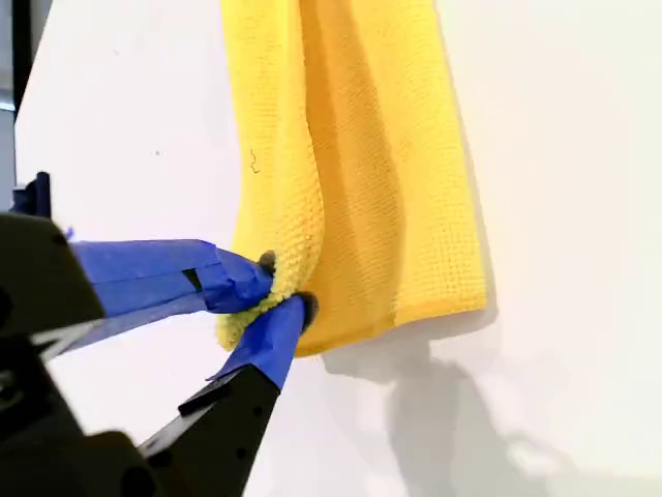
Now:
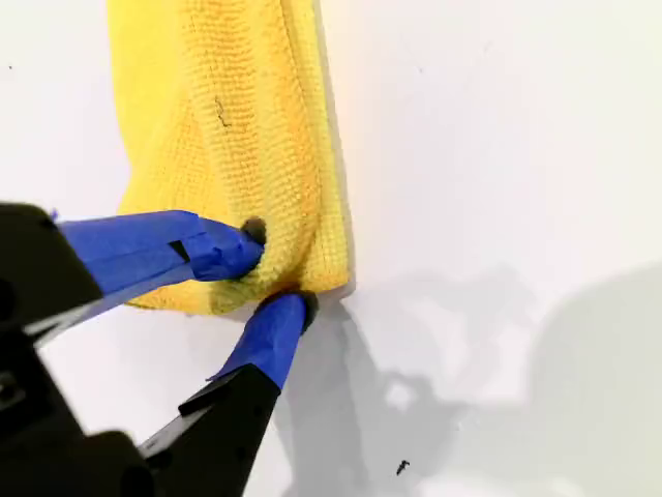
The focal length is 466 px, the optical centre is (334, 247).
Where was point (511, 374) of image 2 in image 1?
out of view
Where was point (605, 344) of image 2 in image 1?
out of view
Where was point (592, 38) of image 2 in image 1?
out of view
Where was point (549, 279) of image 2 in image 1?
out of view
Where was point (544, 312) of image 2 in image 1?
out of view
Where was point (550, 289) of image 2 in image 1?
out of view
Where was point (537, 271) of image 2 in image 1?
out of view
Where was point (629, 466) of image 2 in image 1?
out of view
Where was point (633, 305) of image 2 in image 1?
out of view
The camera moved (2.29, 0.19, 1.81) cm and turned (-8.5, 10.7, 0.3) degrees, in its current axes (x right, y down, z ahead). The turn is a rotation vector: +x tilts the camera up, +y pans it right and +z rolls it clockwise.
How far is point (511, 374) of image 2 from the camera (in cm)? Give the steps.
Same point in image 1: out of view, so can't triangulate
Depth by eye: about 13.9 cm
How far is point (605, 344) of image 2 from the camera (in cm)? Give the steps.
Same point in image 1: out of view, so can't triangulate
Depth by eye: about 12.5 cm
